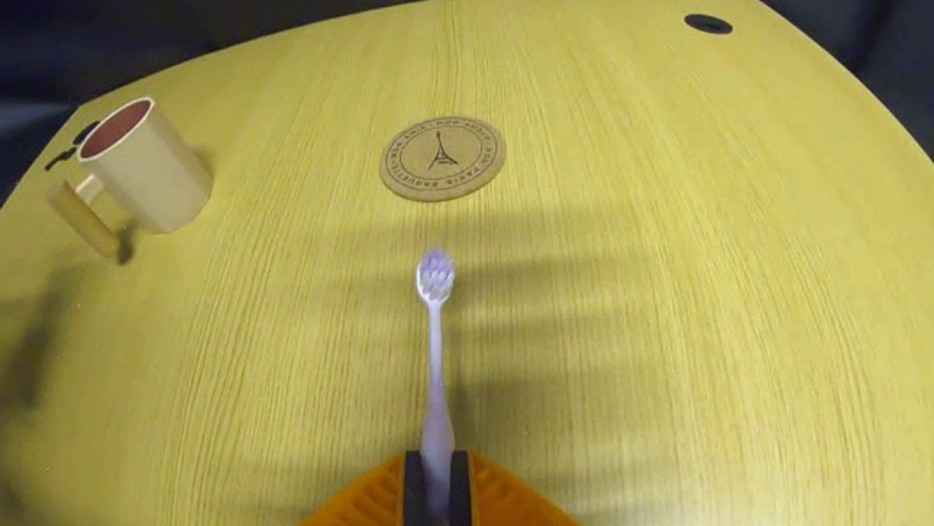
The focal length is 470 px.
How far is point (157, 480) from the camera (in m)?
0.216
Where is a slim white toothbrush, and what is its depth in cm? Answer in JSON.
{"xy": [438, 265], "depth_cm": 19.9}
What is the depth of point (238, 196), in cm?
34.5
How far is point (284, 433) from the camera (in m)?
0.222
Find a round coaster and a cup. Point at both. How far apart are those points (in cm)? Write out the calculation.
Round coaster: pixel (445, 157), depth: about 31.4 cm
Cup: pixel (135, 157), depth: about 28.1 cm
Gap in the image plane: about 22.0 cm
Depth gap = 31.4 - 28.1 = 3.3 cm
Straight-line distance = sqrt(gap in the image plane^2 + depth gap^2) = sqrt(22.0^2 + 3.3^2) = 22.2 cm
